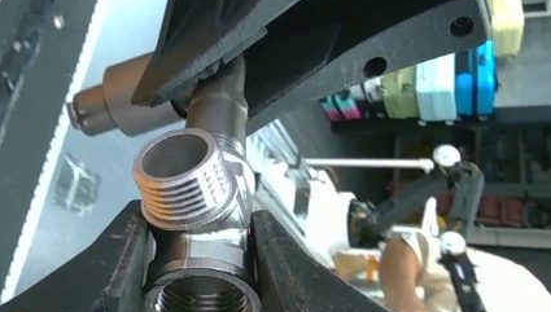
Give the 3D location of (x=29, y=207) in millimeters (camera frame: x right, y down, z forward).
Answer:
(-198, 42, 430)

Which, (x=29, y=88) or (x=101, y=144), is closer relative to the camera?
(x=29, y=88)

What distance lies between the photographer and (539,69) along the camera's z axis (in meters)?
4.590

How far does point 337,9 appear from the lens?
0.217 m

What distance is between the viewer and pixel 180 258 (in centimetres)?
11.7

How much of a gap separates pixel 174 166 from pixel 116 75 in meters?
0.098

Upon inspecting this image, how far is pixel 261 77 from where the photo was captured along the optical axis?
20.8cm

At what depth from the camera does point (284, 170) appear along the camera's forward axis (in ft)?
3.187

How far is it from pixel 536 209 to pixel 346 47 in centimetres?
483.3

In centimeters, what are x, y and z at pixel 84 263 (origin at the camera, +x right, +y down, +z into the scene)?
(-3.4, 1.9, 9.5)

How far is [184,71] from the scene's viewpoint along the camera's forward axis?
175mm

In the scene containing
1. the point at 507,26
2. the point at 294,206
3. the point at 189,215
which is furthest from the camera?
the point at 507,26

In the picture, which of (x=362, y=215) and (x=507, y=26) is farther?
(x=507, y=26)

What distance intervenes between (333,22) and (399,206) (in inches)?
35.90

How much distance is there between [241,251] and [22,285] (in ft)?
1.201

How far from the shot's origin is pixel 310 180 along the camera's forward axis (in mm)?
1094

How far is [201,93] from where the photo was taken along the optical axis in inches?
7.05

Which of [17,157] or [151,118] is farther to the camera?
[17,157]

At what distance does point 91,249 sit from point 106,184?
0.445 metres

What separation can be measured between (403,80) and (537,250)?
1.541m

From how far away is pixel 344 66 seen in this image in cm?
20.4

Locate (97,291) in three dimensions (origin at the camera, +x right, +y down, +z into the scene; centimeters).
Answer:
(-2.7, 2.1, 8.3)

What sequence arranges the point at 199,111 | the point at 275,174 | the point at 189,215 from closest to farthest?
1. the point at 189,215
2. the point at 199,111
3. the point at 275,174
